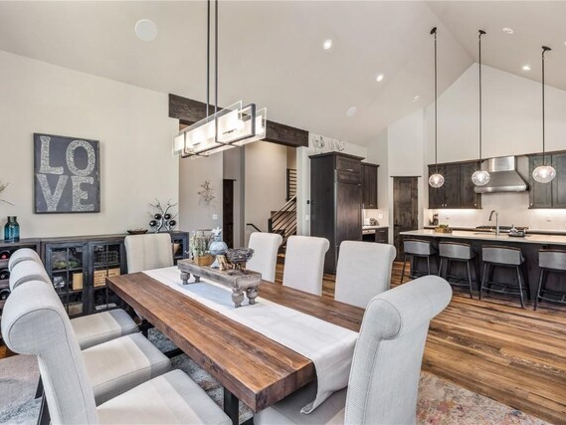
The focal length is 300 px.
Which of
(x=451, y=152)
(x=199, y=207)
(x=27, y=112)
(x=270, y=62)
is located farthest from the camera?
(x=451, y=152)

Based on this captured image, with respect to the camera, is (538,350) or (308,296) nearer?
(308,296)

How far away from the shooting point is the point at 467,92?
7.26m

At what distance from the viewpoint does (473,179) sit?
4912 mm

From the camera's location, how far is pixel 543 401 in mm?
2139

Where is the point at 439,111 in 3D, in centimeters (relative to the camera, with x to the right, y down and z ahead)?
(396, -255, 767)

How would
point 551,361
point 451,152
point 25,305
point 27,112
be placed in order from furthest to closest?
point 451,152 → point 27,112 → point 551,361 → point 25,305

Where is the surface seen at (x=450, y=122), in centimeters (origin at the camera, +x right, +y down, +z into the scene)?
(416, -223, 752)

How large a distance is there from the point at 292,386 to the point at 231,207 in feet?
23.6

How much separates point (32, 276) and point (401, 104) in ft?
24.3

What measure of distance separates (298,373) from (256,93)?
4467 millimetres

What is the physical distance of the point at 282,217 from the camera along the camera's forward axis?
8.75 meters

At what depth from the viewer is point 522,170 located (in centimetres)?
654

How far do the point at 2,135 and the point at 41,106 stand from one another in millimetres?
493

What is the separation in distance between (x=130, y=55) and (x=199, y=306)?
3266mm

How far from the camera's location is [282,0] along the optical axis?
3586 mm

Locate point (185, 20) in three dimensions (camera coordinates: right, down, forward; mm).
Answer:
(-1091, -2150, 3414)

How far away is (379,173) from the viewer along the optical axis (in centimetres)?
784

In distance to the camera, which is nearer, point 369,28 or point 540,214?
point 369,28

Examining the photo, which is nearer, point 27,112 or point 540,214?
point 27,112

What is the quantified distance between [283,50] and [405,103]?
3.99 metres

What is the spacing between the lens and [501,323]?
3539 mm

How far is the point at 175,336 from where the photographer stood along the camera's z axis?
60.1 inches
